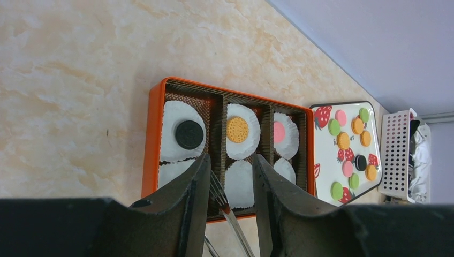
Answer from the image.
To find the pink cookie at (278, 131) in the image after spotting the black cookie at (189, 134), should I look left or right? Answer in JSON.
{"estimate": "right"}
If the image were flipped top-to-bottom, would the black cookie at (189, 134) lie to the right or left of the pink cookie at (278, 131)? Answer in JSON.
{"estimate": "left"}
